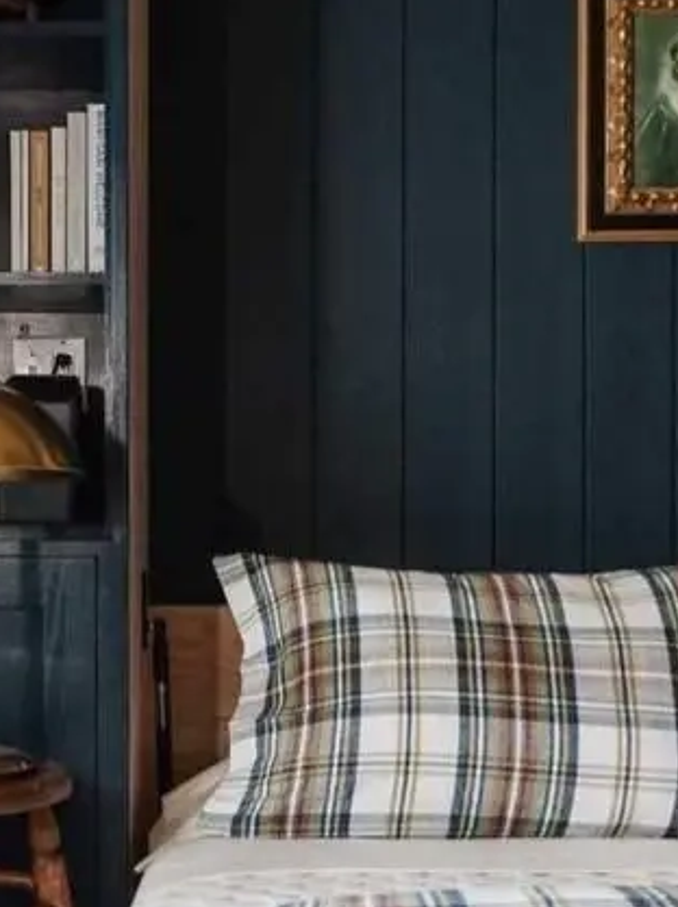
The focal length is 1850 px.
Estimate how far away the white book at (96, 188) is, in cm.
268.6
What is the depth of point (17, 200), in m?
2.738
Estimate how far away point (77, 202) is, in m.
2.717
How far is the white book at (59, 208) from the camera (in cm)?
272.1
